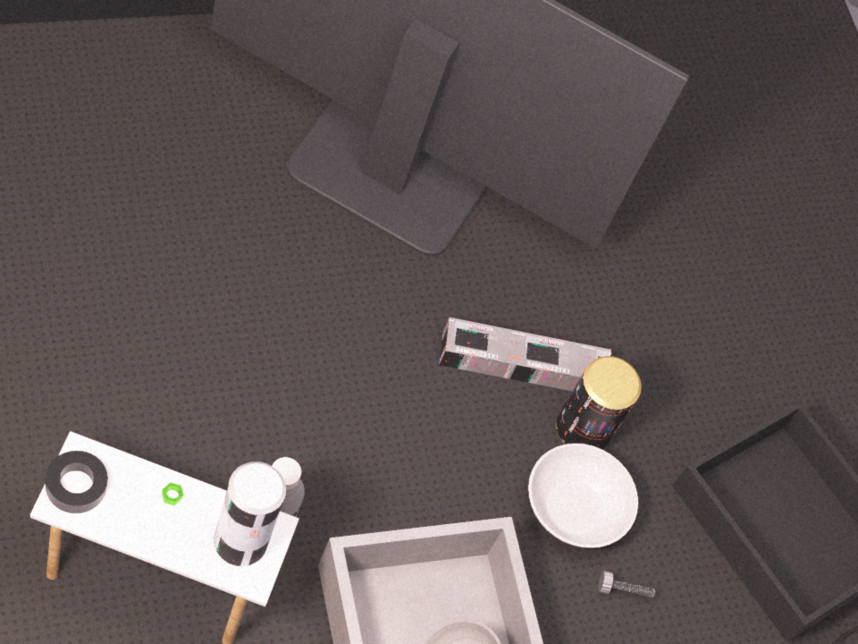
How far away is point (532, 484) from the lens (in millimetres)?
2052

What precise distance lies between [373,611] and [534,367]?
348 millimetres

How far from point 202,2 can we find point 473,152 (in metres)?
1.22

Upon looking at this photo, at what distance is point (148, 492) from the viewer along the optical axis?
1.82m

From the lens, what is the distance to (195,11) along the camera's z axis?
3.22 m

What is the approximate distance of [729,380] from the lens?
2218 mm

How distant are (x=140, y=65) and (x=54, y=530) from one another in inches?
27.04

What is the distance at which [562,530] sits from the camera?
2.07m

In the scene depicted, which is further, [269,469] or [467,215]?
[467,215]

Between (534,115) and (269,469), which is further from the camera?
(534,115)

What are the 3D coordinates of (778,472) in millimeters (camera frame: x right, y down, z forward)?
(408, 176, 2165)

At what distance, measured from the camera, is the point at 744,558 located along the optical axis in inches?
81.22

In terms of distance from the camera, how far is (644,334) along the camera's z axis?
2.23m

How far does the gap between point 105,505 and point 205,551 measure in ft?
0.35

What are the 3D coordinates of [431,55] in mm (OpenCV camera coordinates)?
(2, -291, 2022)

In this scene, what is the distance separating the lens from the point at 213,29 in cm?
221.9

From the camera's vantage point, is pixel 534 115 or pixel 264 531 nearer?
pixel 264 531
